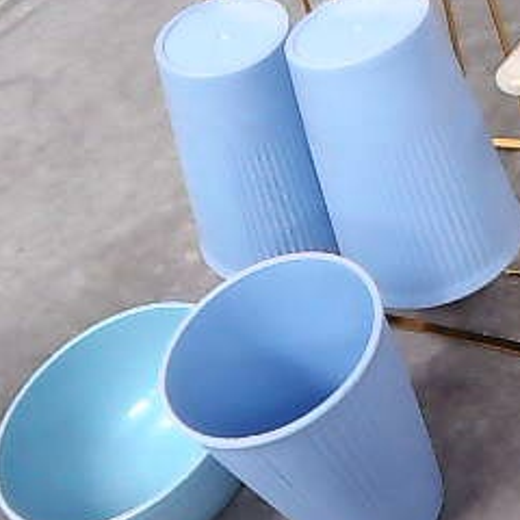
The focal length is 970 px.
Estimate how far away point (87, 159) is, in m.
0.68
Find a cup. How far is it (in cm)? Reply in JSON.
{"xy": [284, 373], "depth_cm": 37.7}
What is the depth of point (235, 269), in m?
0.46
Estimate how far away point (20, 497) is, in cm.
41.6
